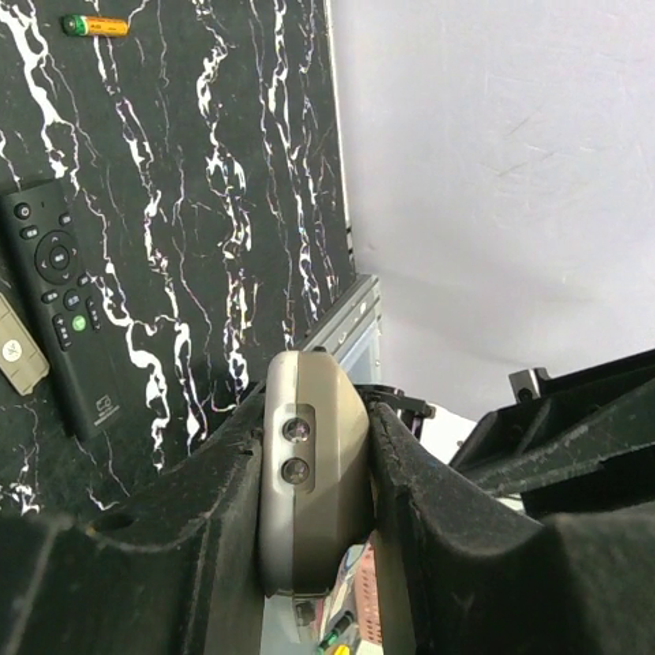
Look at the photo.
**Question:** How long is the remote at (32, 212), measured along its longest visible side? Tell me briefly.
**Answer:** Around 147 mm long.

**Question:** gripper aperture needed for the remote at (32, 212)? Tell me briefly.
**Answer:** Around 41 mm across.

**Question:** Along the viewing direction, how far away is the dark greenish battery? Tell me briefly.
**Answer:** 345 mm from the camera.

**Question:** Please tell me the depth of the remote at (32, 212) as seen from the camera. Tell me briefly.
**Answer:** It's roughly 304 mm from the lens.

